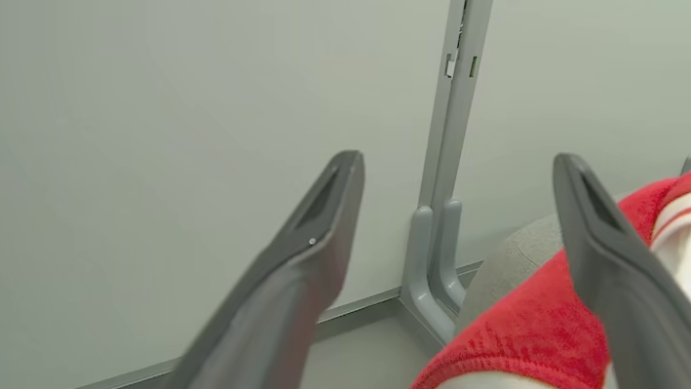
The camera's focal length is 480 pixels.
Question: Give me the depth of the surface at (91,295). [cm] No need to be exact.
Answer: 61 cm.

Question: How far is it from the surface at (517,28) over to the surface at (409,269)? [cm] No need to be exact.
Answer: 45 cm.

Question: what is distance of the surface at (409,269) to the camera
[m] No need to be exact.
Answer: 0.84 m.

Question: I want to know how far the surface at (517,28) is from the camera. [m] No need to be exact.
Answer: 0.73 m.

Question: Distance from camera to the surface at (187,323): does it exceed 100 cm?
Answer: No.

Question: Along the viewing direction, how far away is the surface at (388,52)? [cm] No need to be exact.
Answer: 64 cm.

